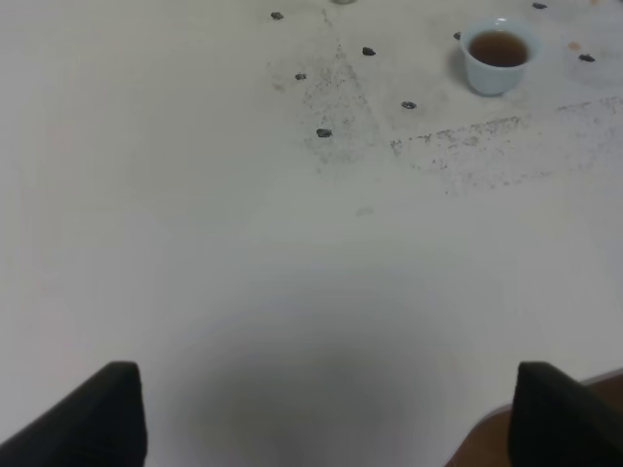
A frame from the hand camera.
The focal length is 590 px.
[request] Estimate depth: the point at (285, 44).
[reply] Approximately 19.1 inches.
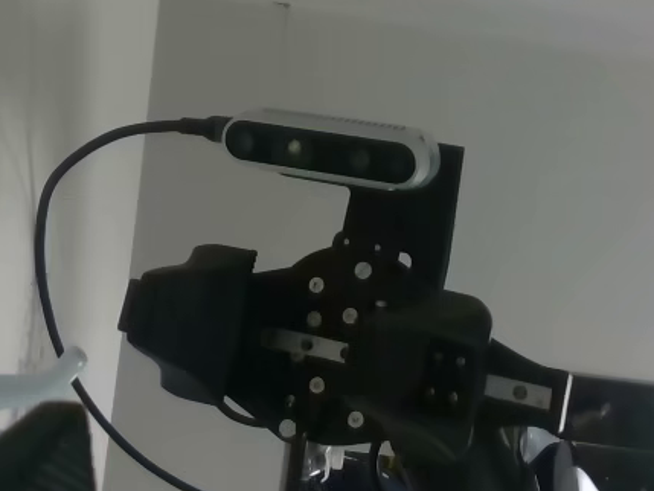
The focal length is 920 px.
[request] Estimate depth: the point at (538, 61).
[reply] Approximately 36.4 inches.
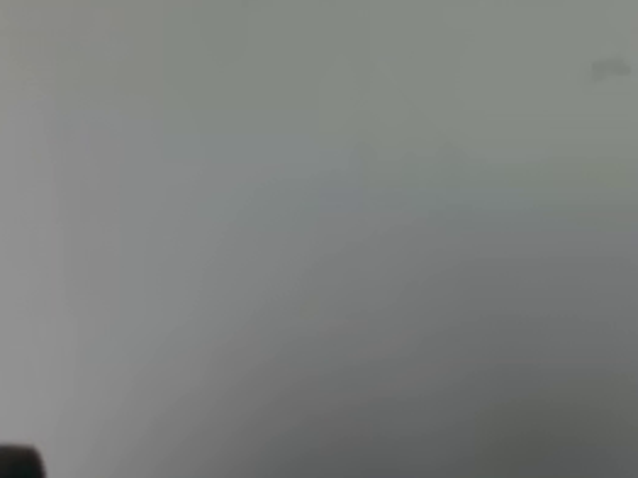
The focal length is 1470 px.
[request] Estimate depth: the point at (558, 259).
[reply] Approximately 14.1 inches.
